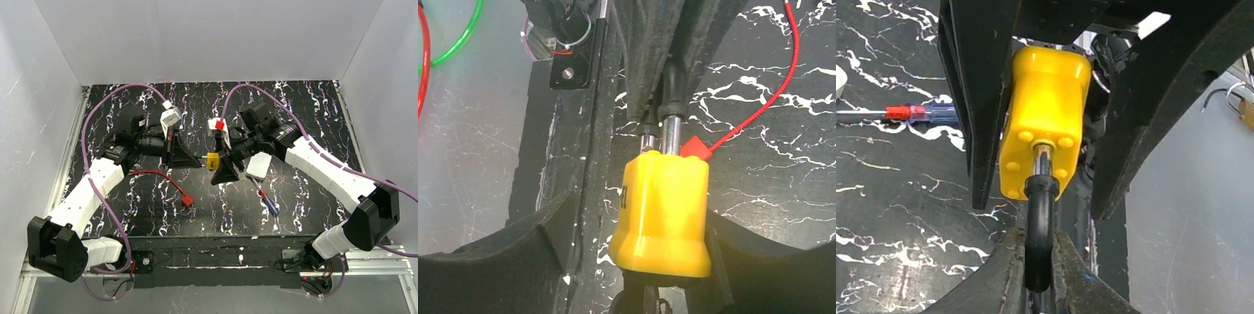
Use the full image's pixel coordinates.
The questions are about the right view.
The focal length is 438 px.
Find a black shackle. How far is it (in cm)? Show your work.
Pixel: (1038, 212)
Edge pixels: (1034, 292), (1045, 145)
Size in pixels = sqrt((1045 - 1034)^2 + (292 - 145)^2) = 147 px
True size ≈ 4.4 cm
Depth = focal length * true size / size in pixels = 438 * 4.4 / 147 = 13.1 cm
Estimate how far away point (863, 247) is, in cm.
36.8
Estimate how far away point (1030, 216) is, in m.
0.126
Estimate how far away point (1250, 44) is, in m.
0.136
